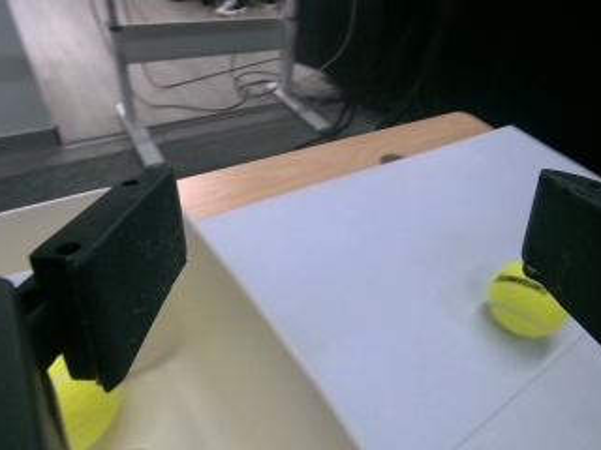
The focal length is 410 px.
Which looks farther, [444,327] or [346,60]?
[346,60]

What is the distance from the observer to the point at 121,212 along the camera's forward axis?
0.077m

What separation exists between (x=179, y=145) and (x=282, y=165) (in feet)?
4.354

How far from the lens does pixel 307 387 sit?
0.159 m

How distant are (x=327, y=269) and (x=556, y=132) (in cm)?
126.0

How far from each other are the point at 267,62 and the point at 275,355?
2.613 meters

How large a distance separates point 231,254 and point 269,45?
5.941 ft

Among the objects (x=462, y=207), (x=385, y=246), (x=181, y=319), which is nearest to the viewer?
(x=181, y=319)

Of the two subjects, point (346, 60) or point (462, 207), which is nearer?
point (462, 207)

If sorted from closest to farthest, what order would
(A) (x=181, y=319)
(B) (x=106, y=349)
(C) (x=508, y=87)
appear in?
(B) (x=106, y=349)
(A) (x=181, y=319)
(C) (x=508, y=87)

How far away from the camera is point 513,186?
540mm

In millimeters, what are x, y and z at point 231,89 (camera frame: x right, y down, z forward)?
(-365, -732, 2217)

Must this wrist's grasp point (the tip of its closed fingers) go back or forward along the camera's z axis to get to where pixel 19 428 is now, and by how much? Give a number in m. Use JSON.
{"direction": "back", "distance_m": 0.062}

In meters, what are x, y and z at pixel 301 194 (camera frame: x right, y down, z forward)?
(0.002, -0.036, 0.473)

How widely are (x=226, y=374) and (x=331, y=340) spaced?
0.098 m

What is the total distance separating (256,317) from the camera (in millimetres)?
183

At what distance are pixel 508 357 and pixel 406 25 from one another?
5.358 ft

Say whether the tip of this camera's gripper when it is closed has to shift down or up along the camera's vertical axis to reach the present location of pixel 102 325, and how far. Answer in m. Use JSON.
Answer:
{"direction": "down", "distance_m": 0.021}

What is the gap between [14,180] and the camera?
147.9 centimetres

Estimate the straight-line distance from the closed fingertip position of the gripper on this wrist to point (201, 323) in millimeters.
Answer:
191

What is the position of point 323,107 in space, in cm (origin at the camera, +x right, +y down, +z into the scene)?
(12.6, -61.9, 214.4)

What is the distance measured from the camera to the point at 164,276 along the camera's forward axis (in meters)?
0.092

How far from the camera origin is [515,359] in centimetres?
33.4

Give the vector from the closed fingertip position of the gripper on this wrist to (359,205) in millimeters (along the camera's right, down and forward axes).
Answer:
(56, -18, 359)

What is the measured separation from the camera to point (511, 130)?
0.667 m

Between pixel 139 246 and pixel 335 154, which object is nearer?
pixel 139 246

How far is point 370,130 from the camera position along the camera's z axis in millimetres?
1976
